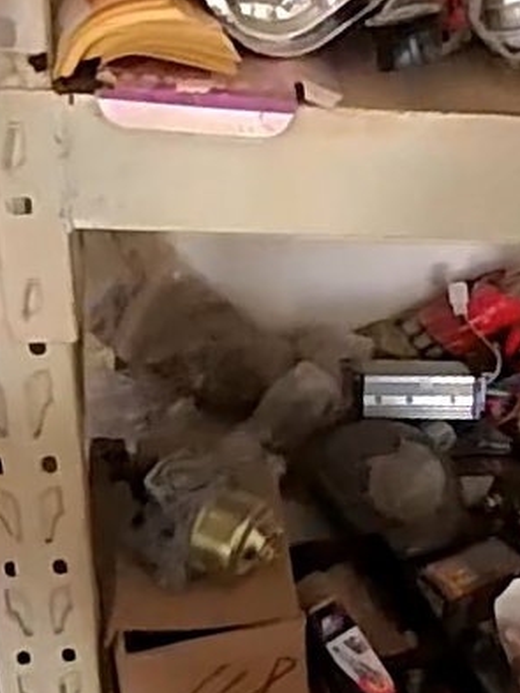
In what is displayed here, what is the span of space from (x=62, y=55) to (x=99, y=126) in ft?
0.084

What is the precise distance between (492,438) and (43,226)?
0.584 metres

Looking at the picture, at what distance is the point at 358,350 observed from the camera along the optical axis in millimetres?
917

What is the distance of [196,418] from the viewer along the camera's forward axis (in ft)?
2.970

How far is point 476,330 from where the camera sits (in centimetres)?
94.5

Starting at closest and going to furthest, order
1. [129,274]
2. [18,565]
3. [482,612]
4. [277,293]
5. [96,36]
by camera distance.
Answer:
[96,36], [18,565], [482,612], [129,274], [277,293]

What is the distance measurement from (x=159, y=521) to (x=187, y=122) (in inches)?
9.26

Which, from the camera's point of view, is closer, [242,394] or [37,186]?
[37,186]

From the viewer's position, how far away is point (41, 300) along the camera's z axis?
1.302 feet

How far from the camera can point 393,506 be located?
747 millimetres

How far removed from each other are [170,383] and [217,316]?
100 millimetres

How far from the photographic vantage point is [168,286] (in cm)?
94.9

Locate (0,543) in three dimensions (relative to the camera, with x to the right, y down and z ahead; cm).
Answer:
(-11.6, 9.0, 45.9)

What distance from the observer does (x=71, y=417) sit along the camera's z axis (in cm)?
42.5

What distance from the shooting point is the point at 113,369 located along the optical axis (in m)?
0.875

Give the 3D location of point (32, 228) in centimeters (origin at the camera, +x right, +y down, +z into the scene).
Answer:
(-8.3, -4.3, 38.2)

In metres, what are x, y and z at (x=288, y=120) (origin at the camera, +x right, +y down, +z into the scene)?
(0.011, -0.079, 0.358)

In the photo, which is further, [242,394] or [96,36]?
[242,394]

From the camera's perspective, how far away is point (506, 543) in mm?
740

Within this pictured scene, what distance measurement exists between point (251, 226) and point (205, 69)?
0.194ft

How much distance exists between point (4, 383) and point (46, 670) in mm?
174

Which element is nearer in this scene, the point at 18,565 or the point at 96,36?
the point at 96,36

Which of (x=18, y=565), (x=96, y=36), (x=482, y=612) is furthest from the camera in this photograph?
(x=482, y=612)
